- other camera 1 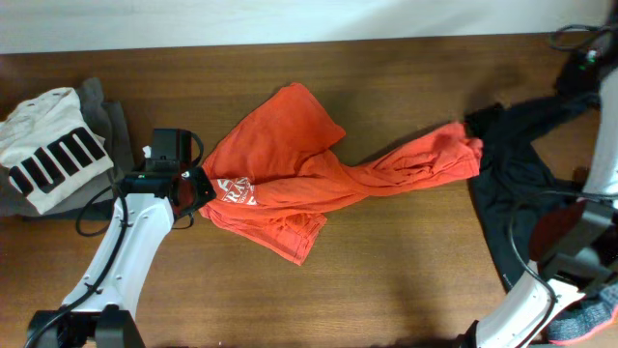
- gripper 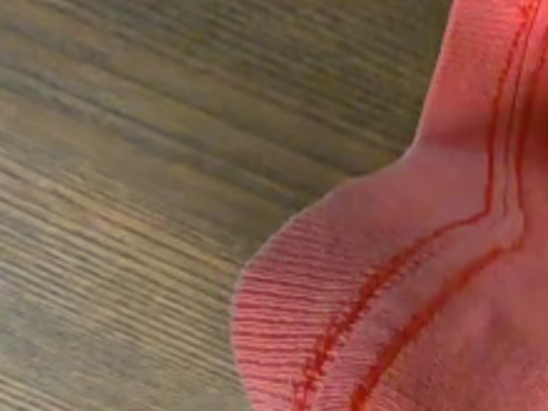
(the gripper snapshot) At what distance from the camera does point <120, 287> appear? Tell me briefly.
The z-distance from the camera to point <120, 287> is 18.1cm.

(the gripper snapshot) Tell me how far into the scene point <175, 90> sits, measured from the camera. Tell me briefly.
Relative to the camera, point <175, 90> sits at a depth of 17.9cm.

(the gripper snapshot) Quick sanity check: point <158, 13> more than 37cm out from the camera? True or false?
false

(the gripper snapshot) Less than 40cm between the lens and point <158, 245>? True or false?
true

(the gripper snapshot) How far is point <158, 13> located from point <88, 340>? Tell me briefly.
Taking depth into account, point <158, 13> and point <88, 340> are 7.2cm apart.

